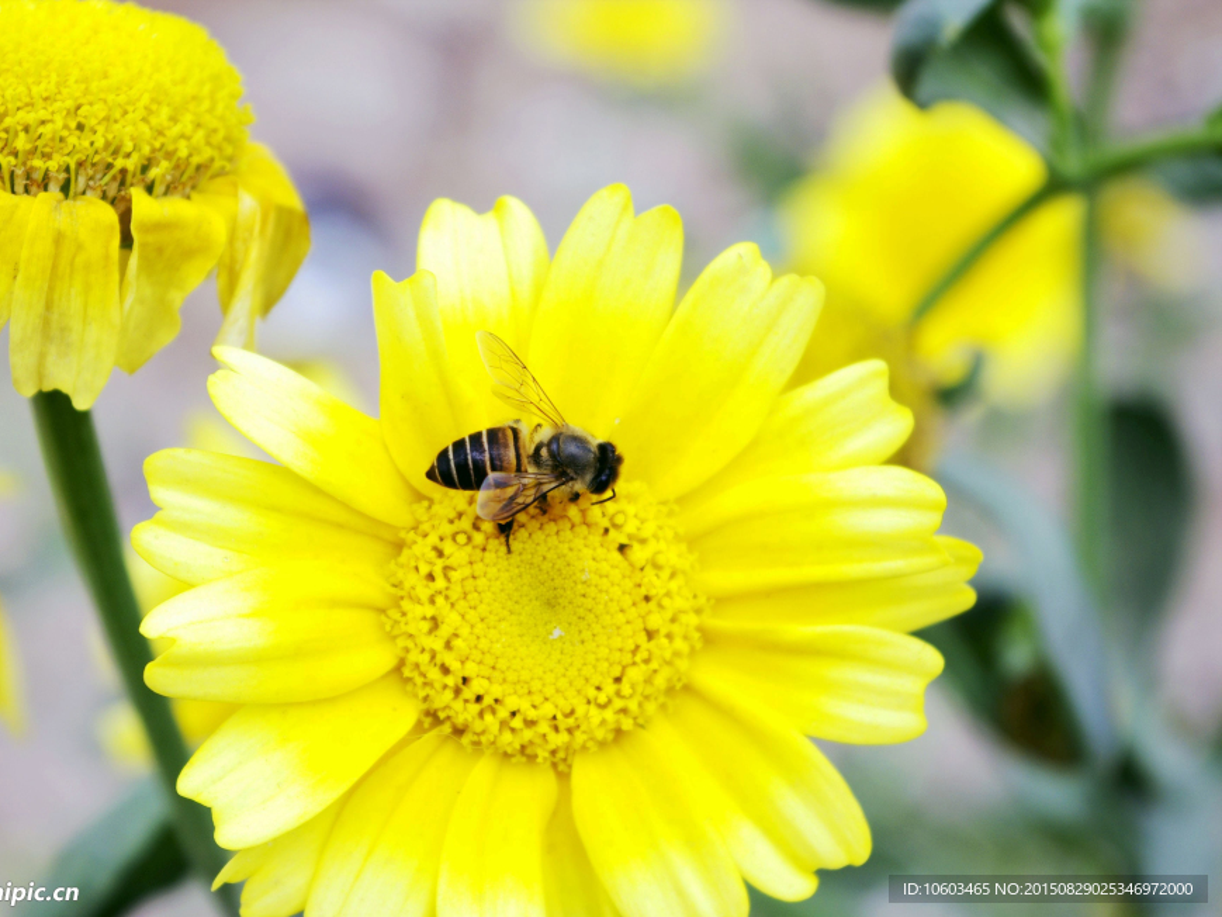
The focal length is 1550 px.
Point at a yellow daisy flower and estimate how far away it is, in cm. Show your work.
Pixel: (558, 629)
Endpoints: (155, 687), (927, 480)
Span in the image = sqrt((927 - 155)^2 + (687 - 480)^2) = 799 px
Actual span: about 4.5 cm
Depth = focal length * actual span / span in the image = 1550 * 4.5 / 799 = 8.7 cm
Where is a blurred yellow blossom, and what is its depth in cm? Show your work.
Pixel: (924, 227)
Endpoints: (835, 131), (1065, 373)
Span in the image = sqrt((1065 - 835)^2 + (373 - 131)^2) = 334 px
Actual span: about 3.6 cm
Depth = focal length * actual span / span in the image = 1550 * 3.6 / 334 = 16.7 cm
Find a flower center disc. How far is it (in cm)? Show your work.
Pixel: (544, 620)
Endpoints: (397, 637), (702, 604)
Span in the image = sqrt((702 - 397)^2 + (637 - 604)^2) = 307 px
Actual span: about 1.8 cm
Depth = focal length * actual span / span in the image = 1550 * 1.8 / 307 = 9.1 cm
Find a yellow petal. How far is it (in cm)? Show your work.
Pixel: (817, 529)
Endpoints: (693, 543), (941, 514)
Span in the image = sqrt((941 - 693)^2 + (543 - 514)^2) = 250 px
Actual span: about 1.4 cm
Depth = focal length * actual span / span in the image = 1550 * 1.4 / 250 = 8.7 cm
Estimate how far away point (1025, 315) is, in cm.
16.8
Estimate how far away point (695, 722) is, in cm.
8.9
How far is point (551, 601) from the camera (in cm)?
9.1
